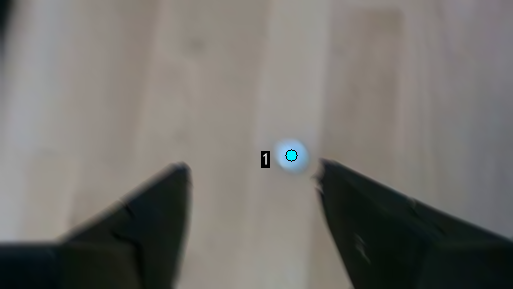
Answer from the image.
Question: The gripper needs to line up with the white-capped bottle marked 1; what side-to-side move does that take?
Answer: 3.1 centimetres right

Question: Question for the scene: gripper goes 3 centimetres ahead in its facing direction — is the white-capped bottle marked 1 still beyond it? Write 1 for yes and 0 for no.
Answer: 1

